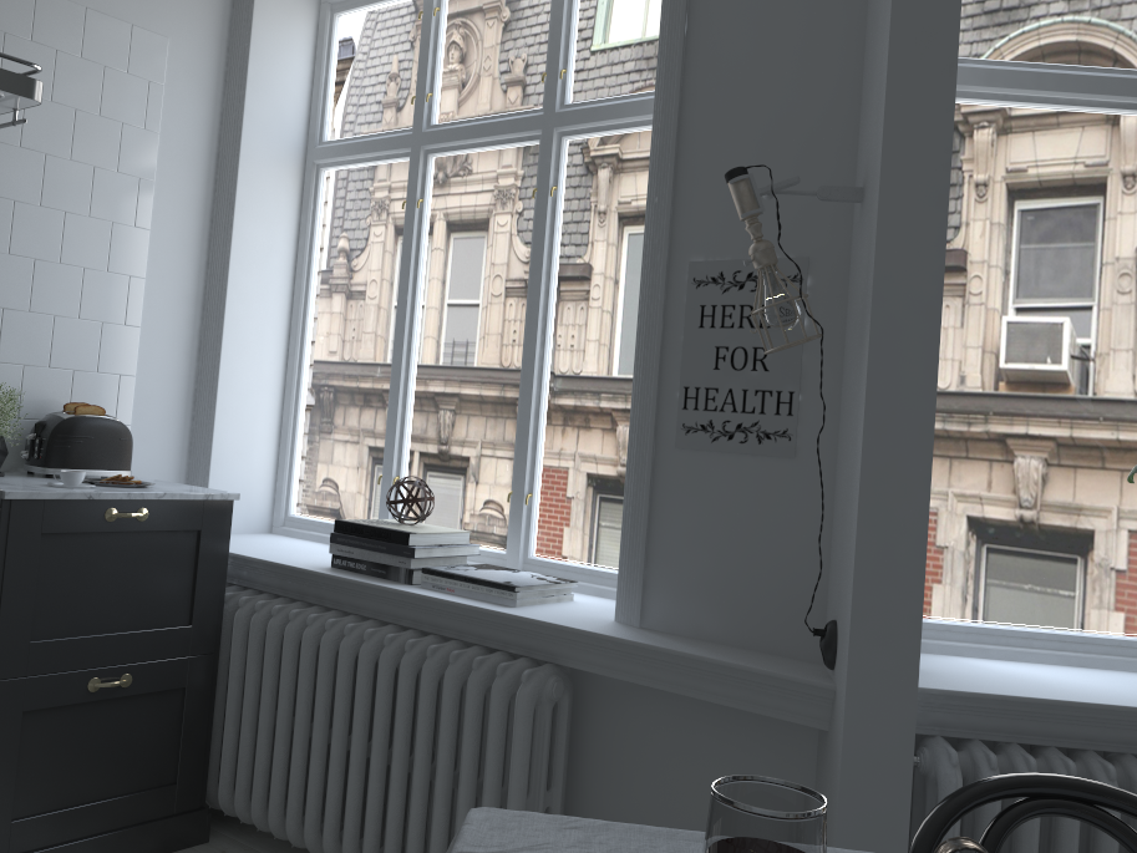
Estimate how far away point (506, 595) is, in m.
3.043
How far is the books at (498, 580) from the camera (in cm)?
306.4
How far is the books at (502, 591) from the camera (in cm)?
305.8
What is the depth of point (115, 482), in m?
3.253
